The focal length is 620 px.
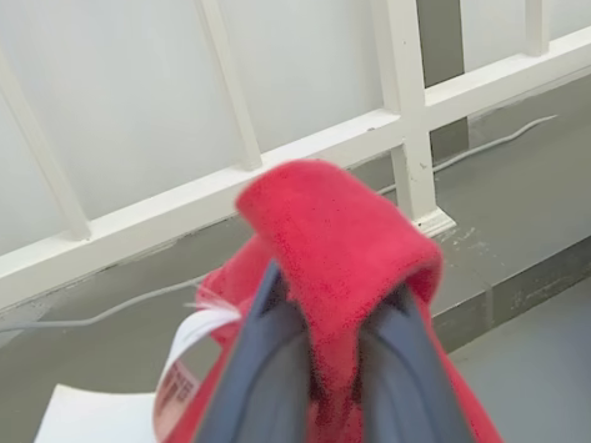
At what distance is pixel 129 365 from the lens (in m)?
0.746

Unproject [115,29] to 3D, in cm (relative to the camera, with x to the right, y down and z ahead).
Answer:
(-23.5, -25.4, 79.0)

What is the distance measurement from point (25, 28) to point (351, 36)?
0.466m

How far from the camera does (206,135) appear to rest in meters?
0.917

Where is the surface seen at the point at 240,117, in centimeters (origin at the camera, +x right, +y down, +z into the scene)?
(-5.8, -11.2, 64.8)

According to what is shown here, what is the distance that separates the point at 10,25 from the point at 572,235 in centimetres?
75.1

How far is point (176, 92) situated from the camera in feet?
2.843

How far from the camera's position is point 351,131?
2.331 feet

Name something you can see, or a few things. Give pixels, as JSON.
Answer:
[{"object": "white label", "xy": [88, 438]}]

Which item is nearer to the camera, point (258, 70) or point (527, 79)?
point (527, 79)

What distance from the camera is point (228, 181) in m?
0.675

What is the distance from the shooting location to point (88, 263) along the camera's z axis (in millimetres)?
645

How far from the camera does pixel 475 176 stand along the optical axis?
35.73 inches

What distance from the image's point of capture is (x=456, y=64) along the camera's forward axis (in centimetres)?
95.7

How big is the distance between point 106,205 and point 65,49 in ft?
0.771

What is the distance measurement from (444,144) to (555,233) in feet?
0.909
